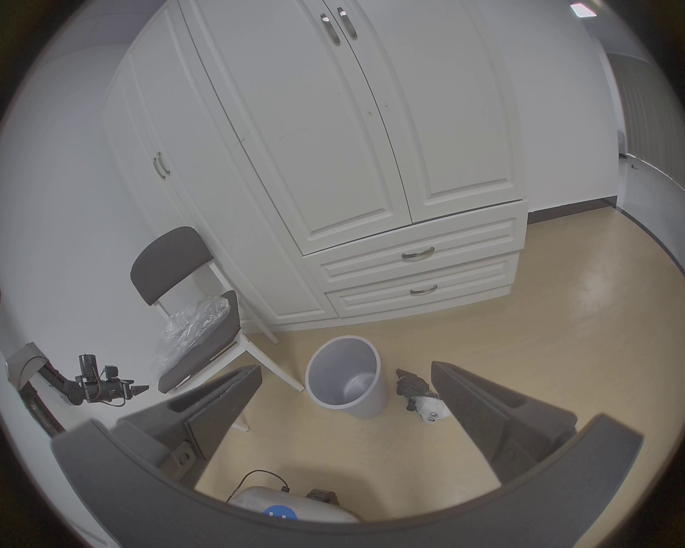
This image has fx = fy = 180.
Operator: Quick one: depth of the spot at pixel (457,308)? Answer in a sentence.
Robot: The distance between the lens and the spot at pixel (457,308) is 733 millimetres.
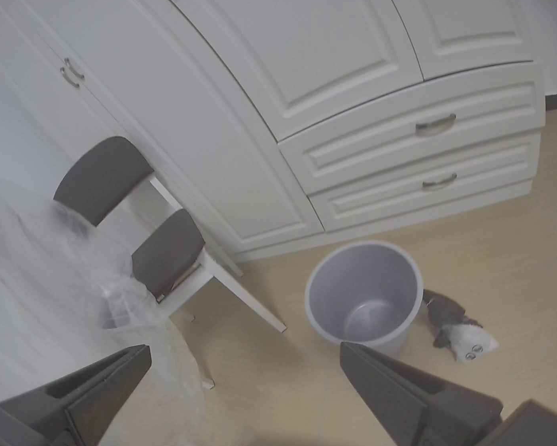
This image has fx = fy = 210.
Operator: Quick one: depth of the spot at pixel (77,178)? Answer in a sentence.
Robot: The distance between the lens and the spot at pixel (77,178) is 474 millimetres.
